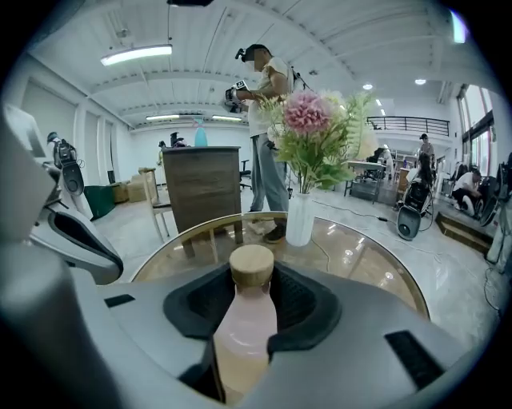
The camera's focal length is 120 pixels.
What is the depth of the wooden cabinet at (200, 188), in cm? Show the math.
True size ≈ 45.1 cm
Edges: (168, 190), (239, 187)
Size in pixels = √((239 - 168)² + (190 - 187)²) = 71 px
Depth = focal length · true size / size in pixels = 120 · 45.1 / 71 = 76.2 cm
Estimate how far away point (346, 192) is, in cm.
246.6
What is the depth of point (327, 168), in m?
0.18
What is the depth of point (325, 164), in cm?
18.1
